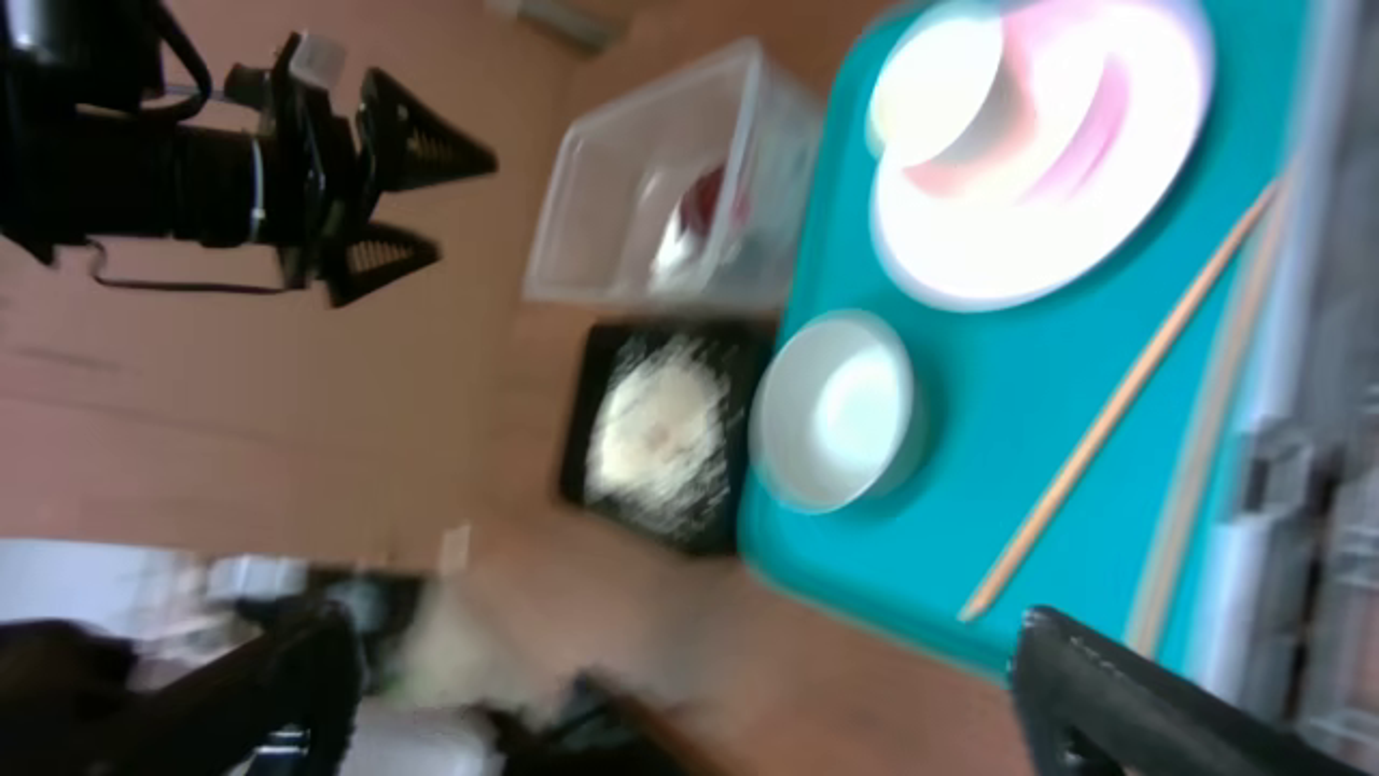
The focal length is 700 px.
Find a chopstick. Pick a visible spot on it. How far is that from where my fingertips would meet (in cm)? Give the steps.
Where the fingertips would meet: at (681, 642), depth ≈ 9.5 cm
Chopstick: at (1018, 548), depth ≈ 35.7 cm
Forward = object depth − fingertip depth = 35.7 − 9.5 = 26.2 cm
Right of the fingertips ≈ 17.2 cm
Down from the fingertips ≈ 4.9 cm
Total distance = √(forward² + right² + down²) = √(26.2² + 17.2² + 4.9²) = 31.7 cm
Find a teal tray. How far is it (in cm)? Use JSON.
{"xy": [888, 559], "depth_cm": 42.0}
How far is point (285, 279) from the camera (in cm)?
39.1
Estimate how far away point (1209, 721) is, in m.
0.063
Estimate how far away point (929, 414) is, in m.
0.417
